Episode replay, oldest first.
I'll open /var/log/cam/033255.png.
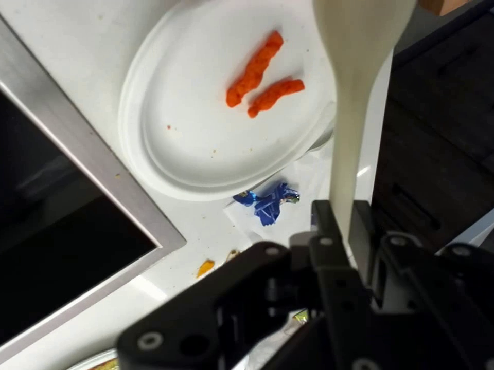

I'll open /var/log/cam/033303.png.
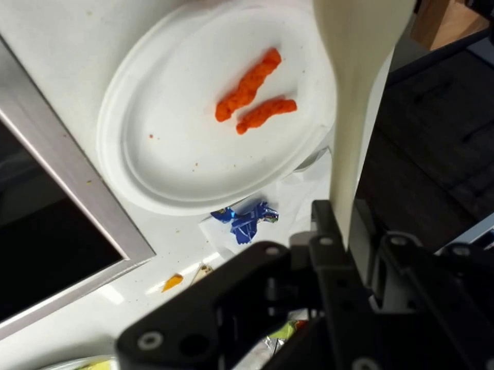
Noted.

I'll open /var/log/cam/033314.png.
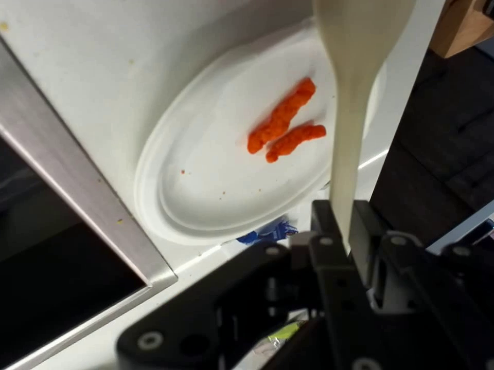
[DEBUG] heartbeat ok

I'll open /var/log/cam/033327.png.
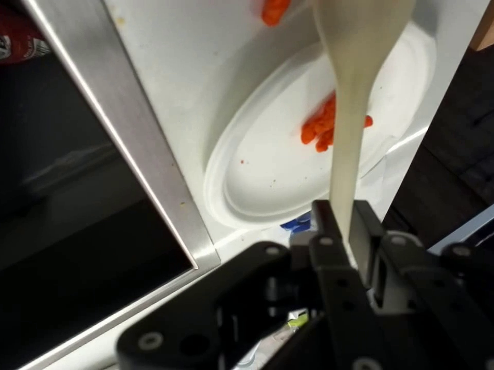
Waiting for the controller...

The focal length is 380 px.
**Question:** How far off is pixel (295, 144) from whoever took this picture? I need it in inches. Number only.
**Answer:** 8.4

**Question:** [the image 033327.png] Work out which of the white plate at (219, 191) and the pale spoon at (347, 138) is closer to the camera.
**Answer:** pale spoon

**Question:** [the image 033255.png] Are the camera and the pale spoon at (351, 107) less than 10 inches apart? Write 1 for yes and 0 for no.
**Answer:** 1

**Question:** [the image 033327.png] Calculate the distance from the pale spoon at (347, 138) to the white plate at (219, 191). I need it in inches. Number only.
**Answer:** 2.6

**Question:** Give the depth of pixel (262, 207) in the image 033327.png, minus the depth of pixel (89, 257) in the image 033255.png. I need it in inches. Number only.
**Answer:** -2.1

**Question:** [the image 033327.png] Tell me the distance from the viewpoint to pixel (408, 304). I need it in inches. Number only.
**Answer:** 3.9

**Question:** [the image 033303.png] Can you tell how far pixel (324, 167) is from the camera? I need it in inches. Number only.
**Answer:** 12.0

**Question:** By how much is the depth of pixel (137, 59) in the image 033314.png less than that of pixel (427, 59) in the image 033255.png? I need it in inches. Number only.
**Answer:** 59.7

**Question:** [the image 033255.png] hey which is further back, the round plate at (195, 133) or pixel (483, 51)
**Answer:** pixel (483, 51)

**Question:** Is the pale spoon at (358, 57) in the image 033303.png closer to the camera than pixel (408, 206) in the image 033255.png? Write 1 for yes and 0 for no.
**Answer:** 1

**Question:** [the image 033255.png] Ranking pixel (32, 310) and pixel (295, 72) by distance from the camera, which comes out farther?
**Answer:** pixel (32, 310)

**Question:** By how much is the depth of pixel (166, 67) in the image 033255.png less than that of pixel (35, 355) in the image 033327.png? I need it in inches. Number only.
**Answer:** 2.8

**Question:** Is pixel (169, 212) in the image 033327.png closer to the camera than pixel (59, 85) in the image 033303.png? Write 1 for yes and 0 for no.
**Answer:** 0

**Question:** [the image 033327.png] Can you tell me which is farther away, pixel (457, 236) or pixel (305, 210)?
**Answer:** pixel (457, 236)

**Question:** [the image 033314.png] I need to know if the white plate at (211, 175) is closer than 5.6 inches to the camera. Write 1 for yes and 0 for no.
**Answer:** 0

